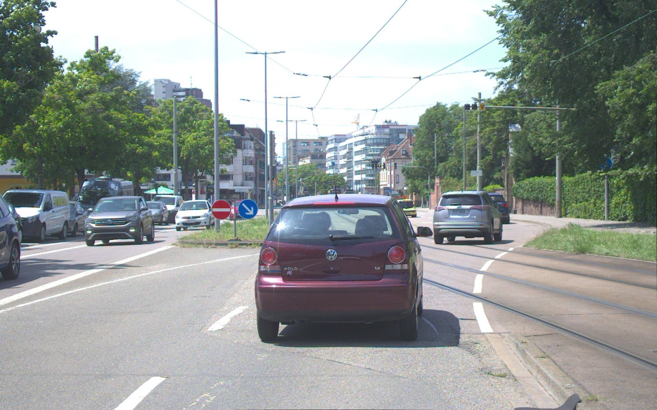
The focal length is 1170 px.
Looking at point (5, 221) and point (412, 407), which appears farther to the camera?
point (5, 221)

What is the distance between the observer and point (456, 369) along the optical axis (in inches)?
393

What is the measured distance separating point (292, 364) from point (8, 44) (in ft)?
121

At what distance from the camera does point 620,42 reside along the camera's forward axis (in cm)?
4521

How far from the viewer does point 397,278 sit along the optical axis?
1087cm

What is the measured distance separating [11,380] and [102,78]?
4612 centimetres

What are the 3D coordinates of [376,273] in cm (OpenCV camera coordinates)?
(46, 67, 1085)

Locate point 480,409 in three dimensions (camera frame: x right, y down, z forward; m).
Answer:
(1.09, 1.46, 8.27)

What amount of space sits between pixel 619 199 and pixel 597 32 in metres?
12.1

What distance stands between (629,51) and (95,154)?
93.9 feet

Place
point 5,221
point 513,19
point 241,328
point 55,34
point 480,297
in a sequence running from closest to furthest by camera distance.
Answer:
point 241,328
point 480,297
point 5,221
point 55,34
point 513,19

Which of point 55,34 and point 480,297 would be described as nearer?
point 480,297

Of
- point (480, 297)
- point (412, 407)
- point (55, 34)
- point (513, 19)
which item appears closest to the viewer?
point (412, 407)

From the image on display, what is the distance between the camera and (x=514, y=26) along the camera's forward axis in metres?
52.3

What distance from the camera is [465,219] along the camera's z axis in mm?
35187

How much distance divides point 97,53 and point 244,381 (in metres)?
53.8

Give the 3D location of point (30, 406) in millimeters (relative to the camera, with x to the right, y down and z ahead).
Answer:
(-2123, 1463, 8405)

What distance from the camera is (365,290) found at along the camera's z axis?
35.5ft

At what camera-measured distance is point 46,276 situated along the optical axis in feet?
69.2

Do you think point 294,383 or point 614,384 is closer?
point 614,384

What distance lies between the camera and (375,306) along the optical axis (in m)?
10.8

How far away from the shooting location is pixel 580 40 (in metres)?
48.4

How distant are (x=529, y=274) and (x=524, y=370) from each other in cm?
1132
